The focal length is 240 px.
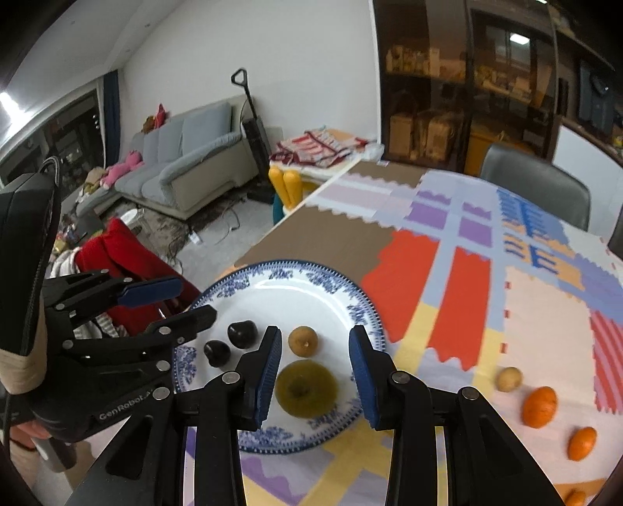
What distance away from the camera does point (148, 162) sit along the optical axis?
2414 millimetres

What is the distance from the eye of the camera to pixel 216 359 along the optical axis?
200 mm

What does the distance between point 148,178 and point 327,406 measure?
2560 millimetres

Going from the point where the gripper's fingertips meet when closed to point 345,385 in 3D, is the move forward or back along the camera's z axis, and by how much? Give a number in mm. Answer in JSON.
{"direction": "forward", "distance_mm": 57}

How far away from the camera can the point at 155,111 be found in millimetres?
2218

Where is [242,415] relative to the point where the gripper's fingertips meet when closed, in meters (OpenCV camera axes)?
(-0.024, 0.010, -0.066)

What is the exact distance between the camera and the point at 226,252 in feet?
4.881

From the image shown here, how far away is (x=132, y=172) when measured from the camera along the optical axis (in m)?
2.319

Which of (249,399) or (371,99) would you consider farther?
(371,99)

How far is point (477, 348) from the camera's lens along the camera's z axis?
0.196m

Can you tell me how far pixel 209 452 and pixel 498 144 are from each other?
68.2 cm

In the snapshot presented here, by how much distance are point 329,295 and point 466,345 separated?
0.158 metres

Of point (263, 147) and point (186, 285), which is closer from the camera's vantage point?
point (186, 285)

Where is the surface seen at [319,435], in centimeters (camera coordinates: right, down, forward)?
(0.3, 12.9, 15.3)

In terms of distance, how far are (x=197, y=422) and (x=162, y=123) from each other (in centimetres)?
352.1

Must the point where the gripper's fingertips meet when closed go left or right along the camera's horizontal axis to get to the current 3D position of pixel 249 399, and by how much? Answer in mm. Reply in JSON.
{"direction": "left", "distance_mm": 23}

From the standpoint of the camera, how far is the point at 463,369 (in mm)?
184

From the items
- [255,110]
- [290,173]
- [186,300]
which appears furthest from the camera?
[255,110]

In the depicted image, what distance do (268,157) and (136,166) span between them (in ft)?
7.948

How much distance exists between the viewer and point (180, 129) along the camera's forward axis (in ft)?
6.311

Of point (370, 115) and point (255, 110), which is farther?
point (255, 110)

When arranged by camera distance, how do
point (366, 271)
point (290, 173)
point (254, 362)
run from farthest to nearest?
point (290, 173), point (366, 271), point (254, 362)

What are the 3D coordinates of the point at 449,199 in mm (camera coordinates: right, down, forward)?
(254, -131, 391)

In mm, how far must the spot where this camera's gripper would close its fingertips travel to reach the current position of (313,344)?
88

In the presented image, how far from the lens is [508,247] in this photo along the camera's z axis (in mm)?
289

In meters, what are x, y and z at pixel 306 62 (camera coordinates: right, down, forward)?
(-0.058, -1.352, 1.141)

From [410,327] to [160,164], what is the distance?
3.007m
